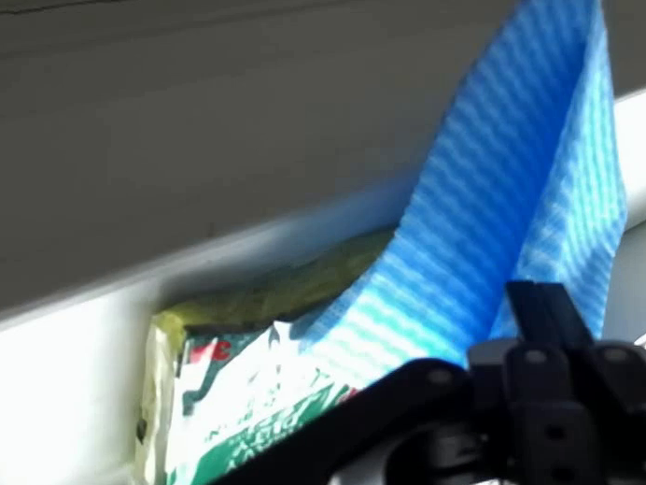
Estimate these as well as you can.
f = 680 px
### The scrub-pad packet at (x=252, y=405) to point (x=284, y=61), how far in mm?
160mm

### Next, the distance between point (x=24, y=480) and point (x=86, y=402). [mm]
30mm

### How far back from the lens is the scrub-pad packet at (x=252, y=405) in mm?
206mm

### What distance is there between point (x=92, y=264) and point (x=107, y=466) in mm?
78mm

